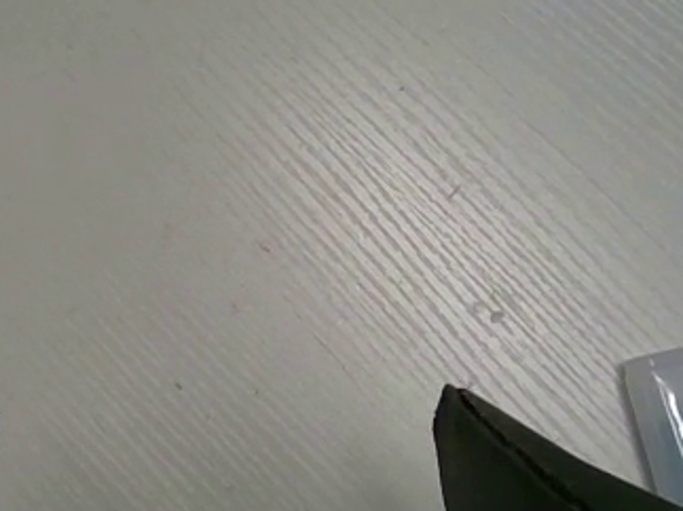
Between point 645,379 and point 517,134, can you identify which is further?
point 517,134

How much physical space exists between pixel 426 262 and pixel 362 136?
0.046m

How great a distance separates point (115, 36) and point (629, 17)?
16.8 centimetres

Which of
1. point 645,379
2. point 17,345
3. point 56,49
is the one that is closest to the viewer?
point 645,379

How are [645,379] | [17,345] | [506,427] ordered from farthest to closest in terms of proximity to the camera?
[17,345]
[645,379]
[506,427]

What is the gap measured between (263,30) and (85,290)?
106 millimetres

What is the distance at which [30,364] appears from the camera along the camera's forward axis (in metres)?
0.265

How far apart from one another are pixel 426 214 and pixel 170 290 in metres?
0.085

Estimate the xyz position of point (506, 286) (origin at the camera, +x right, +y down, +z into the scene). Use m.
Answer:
(0.050, 0.010, 0.260)

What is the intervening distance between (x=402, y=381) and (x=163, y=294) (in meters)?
0.082

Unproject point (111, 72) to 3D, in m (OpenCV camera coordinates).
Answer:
(-0.080, -0.063, 0.284)

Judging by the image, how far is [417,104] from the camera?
27.4 cm

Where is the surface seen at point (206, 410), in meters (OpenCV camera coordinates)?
(-0.043, 0.049, 0.258)

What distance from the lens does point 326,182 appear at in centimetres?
27.0

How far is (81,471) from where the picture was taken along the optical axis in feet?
0.841

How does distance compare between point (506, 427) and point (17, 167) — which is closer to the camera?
point (506, 427)

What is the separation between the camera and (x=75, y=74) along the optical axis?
0.285m

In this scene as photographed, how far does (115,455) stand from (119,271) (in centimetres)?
6.0

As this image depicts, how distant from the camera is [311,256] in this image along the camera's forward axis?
0.872 ft

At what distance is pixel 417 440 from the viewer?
0.825ft

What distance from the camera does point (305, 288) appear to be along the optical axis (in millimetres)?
264

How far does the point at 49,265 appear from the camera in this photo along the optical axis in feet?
0.892
